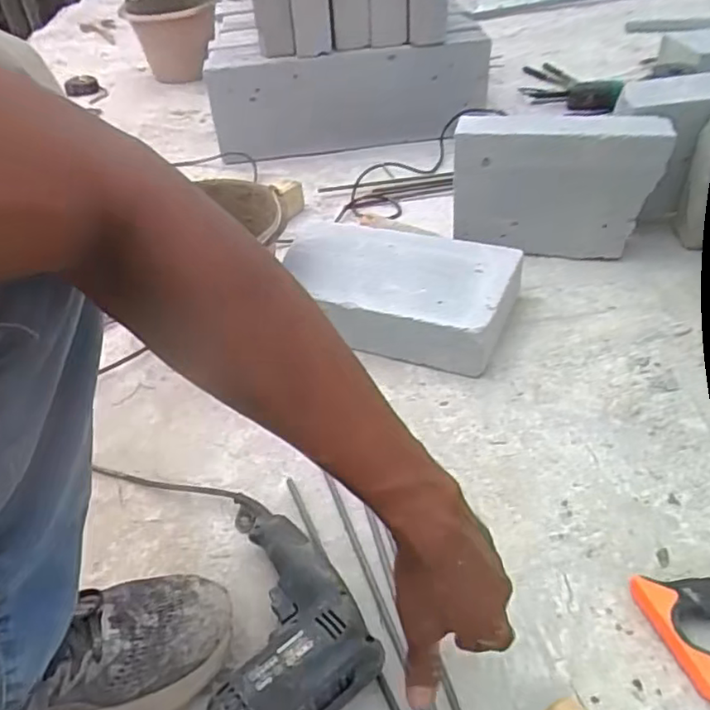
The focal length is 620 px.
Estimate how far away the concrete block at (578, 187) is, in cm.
91.5
